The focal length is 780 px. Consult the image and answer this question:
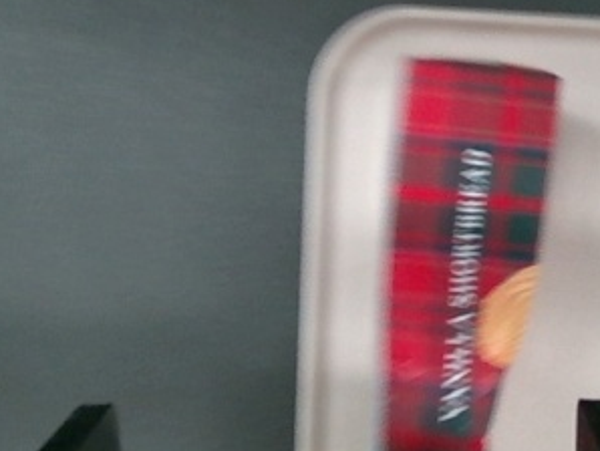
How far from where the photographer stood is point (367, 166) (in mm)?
303

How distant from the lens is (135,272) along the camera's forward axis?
0.31 meters

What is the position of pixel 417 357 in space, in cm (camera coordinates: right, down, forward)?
(3.0, 3.2, 19.5)

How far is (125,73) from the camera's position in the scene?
0.31 metres

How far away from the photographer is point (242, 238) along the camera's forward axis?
31.0 cm

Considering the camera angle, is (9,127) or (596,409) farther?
(9,127)

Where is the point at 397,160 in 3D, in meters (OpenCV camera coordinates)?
(0.025, -0.016, 0.193)

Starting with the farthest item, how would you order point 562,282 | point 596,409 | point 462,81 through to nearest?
point 562,282, point 462,81, point 596,409

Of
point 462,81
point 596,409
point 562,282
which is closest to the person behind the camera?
point 596,409

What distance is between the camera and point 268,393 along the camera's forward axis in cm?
31.7

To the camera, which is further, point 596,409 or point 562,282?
point 562,282

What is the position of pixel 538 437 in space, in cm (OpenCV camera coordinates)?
(9.6, 8.5, 31.1)

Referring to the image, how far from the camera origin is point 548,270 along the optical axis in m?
0.30

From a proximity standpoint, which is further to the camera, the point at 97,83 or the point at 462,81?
the point at 97,83

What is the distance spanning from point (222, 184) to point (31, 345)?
96 mm

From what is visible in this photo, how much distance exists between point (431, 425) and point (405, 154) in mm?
68

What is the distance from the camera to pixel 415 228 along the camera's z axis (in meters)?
0.19

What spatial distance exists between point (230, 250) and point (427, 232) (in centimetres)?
13.3

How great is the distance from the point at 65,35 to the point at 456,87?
17.8 centimetres

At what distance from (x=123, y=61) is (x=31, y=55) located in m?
0.04

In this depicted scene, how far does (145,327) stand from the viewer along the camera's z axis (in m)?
0.32

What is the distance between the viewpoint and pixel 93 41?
305 mm

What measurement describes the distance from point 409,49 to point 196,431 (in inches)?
6.73
